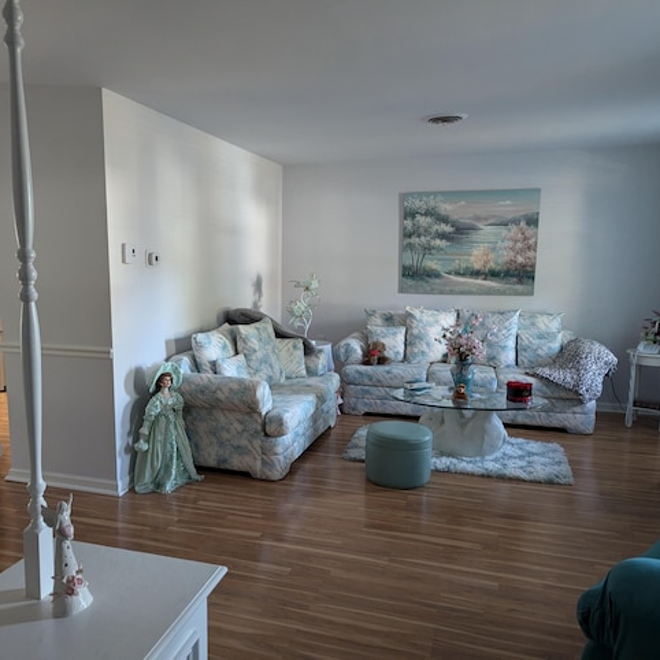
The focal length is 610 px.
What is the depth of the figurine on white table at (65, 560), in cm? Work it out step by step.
Edges: (61, 501), (74, 615)
Actual size ≈ 25.1 cm
Size in the image = √((74 − 61)² + (615 − 501)²) = 115 px
Depth = focal length × actual size ÷ size in the image = 610 × 25.1 ÷ 115 = 133.1 cm
